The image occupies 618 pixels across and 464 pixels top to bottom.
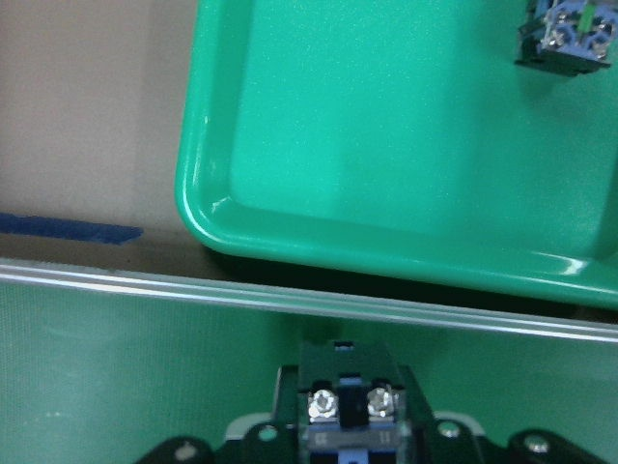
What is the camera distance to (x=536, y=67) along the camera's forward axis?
238mm

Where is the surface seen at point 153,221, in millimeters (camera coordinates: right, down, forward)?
(-83, -5, 235)

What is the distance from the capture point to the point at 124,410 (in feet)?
0.575

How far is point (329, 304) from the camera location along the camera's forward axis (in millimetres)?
166

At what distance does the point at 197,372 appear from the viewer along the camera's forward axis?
0.572 feet

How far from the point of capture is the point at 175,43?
227 millimetres

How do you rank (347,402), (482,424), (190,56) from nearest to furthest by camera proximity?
(347,402), (482,424), (190,56)

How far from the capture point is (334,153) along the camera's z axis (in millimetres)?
238

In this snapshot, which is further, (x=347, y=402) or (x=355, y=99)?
(x=355, y=99)

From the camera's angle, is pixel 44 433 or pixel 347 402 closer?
pixel 347 402

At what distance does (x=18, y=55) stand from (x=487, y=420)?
0.934 feet

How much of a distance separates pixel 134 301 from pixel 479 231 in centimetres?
17.9

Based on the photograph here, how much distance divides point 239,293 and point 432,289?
0.374 ft

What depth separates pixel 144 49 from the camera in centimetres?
22.7

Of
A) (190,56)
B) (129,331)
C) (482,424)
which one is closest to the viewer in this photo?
(129,331)

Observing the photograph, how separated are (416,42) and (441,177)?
7.2 centimetres

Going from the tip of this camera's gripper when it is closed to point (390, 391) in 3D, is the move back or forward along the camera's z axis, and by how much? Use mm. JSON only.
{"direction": "back", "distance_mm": 36}

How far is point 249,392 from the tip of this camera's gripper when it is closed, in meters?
0.041

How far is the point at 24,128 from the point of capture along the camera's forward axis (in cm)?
22.9

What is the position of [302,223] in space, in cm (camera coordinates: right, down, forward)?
(-0.4, -0.4, 21.8)

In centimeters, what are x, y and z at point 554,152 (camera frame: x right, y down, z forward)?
(13.4, -4.4, 24.6)

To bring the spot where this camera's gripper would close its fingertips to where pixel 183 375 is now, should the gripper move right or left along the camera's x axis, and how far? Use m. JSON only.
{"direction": "left", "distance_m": 0.061}

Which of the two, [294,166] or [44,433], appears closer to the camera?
[44,433]

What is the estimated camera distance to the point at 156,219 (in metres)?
0.235

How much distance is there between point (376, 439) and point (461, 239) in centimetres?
15.5

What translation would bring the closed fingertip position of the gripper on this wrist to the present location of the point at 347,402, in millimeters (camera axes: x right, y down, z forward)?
(-2, -12, -41)

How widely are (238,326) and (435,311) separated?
7.7cm
